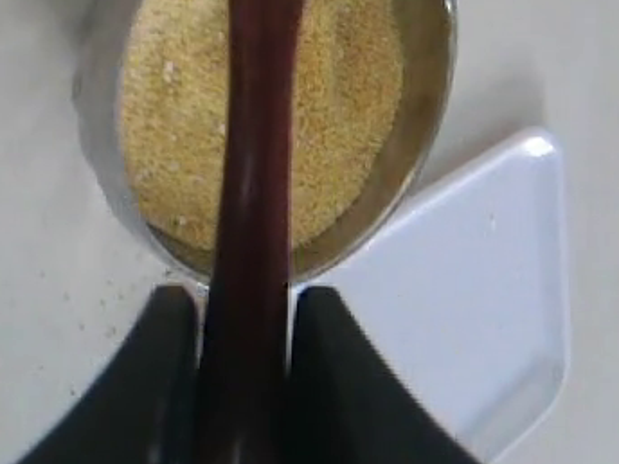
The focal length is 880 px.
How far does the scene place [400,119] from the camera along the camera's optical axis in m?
0.322

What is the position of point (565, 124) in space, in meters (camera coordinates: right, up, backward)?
(0.141, 0.060, -0.500)

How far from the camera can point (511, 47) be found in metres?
0.445

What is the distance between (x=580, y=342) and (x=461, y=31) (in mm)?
255

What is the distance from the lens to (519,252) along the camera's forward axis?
1.652 ft

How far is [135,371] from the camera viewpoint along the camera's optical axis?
0.093m

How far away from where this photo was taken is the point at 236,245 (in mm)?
108

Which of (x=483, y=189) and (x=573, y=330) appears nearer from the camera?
(x=483, y=189)

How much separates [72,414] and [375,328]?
1.176 feet

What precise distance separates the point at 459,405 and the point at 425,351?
54 millimetres

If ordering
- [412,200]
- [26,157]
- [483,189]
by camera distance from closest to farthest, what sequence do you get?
[26,157] < [412,200] < [483,189]

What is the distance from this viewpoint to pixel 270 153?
0.108 meters

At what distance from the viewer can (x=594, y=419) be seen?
63.0cm

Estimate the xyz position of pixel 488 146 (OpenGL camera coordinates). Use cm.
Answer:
(9.1, 4.4, -45.7)

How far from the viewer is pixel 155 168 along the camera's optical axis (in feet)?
0.851

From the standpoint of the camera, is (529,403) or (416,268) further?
(529,403)

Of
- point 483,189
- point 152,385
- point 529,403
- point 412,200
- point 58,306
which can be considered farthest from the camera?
point 529,403

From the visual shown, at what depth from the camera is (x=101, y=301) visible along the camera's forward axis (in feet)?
1.073

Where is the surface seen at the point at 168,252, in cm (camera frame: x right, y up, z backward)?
(-4.1, -0.6, -25.7)

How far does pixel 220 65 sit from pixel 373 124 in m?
0.066

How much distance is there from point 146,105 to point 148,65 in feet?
0.038

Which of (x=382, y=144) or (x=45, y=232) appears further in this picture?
(x=382, y=144)
